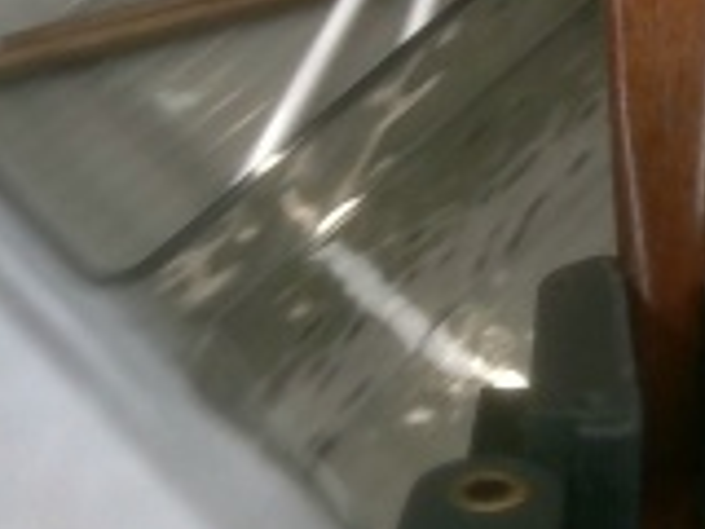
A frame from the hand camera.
Question: closer to camera: the spot at pixel 394,447 or the spot at pixel 77,341?
Answer: the spot at pixel 394,447

Question: closer to camera: the spot at pixel 354,310 or the spot at pixel 156,85?
Answer: the spot at pixel 354,310

Question: If you measured straight from the spot at pixel 77,341 to the spot at pixel 156,85 with a ruler, what would you get in centimetres?
Answer: 8.6 cm

Question: i need the depth for the spot at pixel 72,262
Use centimetres.
Answer: 29.0 cm

Question: Depth reading at the spot at pixel 156,420 in centimetres?
Answer: 26.9 cm

Question: Estimate the true distance between the spot at pixel 394,447 and the spot at pixel 222,178. Use centimetres.
Answer: 10.1 cm

